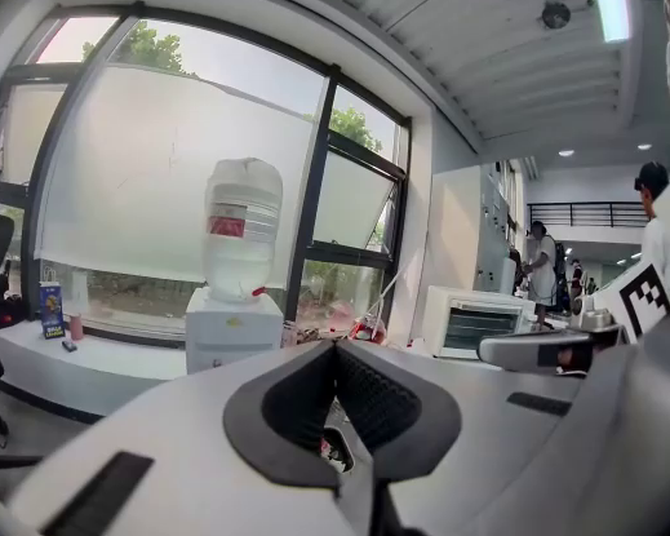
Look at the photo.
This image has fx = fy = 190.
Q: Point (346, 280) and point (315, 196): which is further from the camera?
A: Point (346, 280), by depth.
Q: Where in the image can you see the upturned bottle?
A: (240, 227)
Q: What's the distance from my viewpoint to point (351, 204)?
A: 1.490 m from the camera.
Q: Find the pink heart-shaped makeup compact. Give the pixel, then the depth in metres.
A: I can't tell, because I don't see any pink heart-shaped makeup compact.
